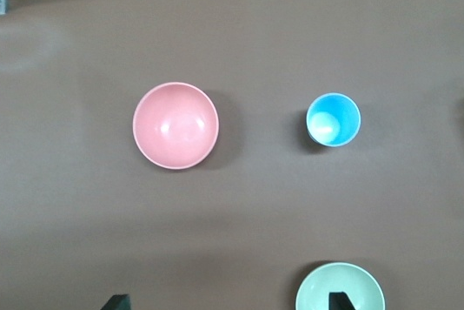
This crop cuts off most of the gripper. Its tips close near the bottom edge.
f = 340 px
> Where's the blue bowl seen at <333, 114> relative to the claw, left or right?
Right
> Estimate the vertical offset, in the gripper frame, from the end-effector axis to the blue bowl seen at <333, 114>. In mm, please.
Up: 112 mm
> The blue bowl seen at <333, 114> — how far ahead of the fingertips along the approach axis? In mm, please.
Approx. 399 mm
